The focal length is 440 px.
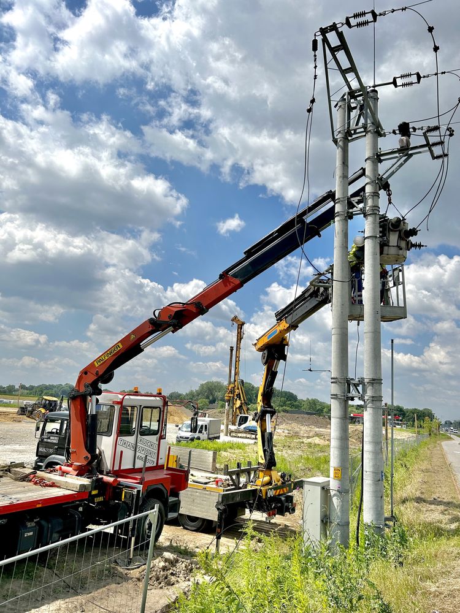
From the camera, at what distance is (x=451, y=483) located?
17375mm

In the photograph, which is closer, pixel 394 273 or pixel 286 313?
pixel 394 273

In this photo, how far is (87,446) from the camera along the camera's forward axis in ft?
29.2

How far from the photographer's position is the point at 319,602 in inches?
172

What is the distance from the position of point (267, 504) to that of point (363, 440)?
3.67m

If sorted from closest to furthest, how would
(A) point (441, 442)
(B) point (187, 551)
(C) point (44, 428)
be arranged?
(B) point (187, 551), (C) point (44, 428), (A) point (441, 442)

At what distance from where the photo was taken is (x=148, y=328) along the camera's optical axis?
9.62 meters

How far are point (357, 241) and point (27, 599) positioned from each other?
331 inches

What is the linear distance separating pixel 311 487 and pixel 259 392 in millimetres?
4207

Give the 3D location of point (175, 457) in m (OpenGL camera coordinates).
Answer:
(-1.50, -4.12, -11.91)

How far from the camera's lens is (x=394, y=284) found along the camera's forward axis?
9.37 metres

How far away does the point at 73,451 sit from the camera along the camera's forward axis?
9.01 metres

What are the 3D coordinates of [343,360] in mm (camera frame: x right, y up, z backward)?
(2097, -989, -8062)

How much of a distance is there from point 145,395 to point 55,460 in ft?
8.04

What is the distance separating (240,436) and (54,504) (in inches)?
1376

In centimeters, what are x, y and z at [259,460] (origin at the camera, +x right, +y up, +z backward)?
(75, -396, -1127)

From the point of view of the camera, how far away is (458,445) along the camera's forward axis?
2060 inches

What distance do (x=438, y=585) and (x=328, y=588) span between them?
1849mm

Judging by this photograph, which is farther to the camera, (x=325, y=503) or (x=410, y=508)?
(x=410, y=508)

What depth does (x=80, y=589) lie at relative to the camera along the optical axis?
21.8 ft

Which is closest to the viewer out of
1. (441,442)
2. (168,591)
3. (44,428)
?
(168,591)

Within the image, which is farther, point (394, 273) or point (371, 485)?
point (394, 273)

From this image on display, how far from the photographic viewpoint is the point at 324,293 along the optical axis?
10867mm
